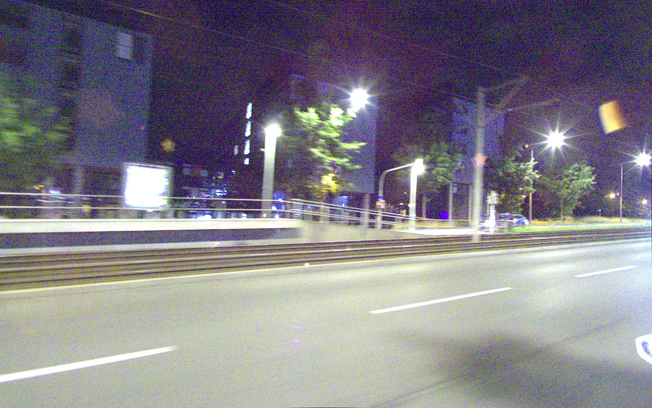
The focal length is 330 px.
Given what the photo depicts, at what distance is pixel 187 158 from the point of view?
52.0 m

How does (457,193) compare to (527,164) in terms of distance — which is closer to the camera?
(527,164)

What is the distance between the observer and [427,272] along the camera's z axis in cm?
765

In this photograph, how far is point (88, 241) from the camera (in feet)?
38.7

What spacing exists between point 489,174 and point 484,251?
39.7m

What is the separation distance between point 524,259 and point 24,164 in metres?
27.1

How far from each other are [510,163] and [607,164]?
164 feet

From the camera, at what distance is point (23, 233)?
35.8 ft

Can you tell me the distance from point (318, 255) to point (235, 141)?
6297cm

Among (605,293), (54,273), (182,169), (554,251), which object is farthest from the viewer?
(182,169)

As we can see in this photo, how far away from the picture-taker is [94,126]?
33.6 metres

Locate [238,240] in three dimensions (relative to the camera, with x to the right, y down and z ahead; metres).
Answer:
(-3.88, 1.41, 14.47)

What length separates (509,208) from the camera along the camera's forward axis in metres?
45.0

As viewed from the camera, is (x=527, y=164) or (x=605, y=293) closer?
(x=605, y=293)

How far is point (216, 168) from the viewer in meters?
54.0

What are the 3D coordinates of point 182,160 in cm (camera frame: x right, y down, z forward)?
(-2243, -683, 5154)

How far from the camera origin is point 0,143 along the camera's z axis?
18.9 meters

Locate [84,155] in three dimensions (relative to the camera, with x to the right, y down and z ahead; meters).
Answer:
(-24.25, -4.81, 33.23)

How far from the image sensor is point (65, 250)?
36.7ft

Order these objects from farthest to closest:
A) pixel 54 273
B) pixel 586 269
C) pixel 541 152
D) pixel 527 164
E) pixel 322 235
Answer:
1. pixel 541 152
2. pixel 527 164
3. pixel 322 235
4. pixel 586 269
5. pixel 54 273

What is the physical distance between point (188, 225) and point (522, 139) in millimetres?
46808

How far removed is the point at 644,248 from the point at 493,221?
11277mm
